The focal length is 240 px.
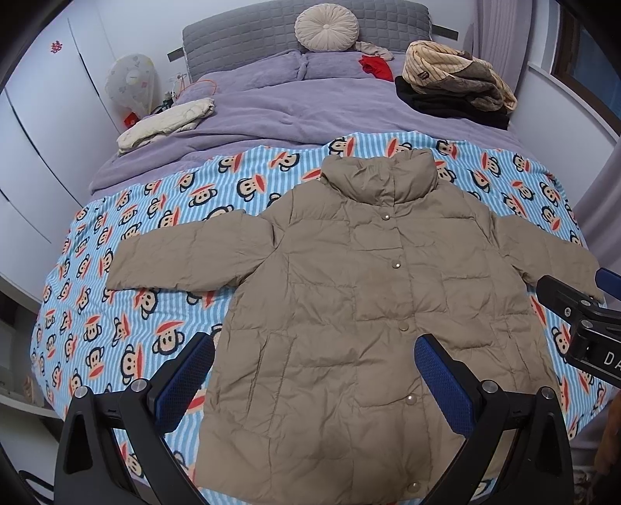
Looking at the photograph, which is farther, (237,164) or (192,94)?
(192,94)

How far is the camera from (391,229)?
0.408 m

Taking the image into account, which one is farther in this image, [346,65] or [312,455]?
[346,65]

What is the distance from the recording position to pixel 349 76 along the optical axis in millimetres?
931

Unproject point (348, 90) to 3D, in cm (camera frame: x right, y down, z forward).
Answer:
(13.8, -67.7, 73.8)

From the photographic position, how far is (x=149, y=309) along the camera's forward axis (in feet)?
1.323

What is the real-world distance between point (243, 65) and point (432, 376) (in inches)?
68.26

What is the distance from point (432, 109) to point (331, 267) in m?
0.690

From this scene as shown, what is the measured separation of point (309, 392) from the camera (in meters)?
0.285

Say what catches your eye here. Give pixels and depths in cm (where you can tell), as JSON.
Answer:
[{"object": "cream garment", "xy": [167, 122], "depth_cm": 68.5}, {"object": "blue striped monkey-print blanket", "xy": [128, 310], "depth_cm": 40.3}, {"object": "tan quilted puffer jacket", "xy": [349, 295], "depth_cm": 35.2}, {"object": "round cushion", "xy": [326, 27]}]

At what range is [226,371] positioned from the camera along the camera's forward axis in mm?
307

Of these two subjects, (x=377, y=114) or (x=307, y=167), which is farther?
(x=377, y=114)

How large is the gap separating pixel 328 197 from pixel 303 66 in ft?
3.516

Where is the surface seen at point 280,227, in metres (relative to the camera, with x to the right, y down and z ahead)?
(-0.058, -0.068, 0.421)

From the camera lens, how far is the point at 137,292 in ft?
1.368

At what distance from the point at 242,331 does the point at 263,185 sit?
0.335 meters

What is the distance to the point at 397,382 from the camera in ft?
0.886

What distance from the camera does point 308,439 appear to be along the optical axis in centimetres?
24.3
